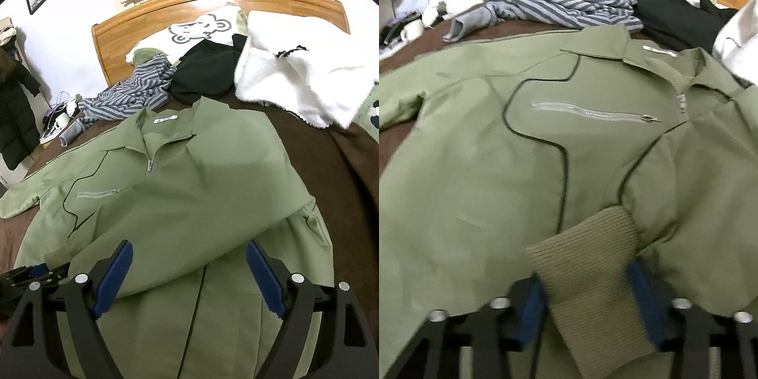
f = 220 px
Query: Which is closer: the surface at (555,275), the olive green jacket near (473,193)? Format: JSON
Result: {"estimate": "surface at (555,275)"}
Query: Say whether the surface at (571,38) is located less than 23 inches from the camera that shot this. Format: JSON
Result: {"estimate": true}
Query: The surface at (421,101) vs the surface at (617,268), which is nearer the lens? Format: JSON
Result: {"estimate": "surface at (617,268)"}
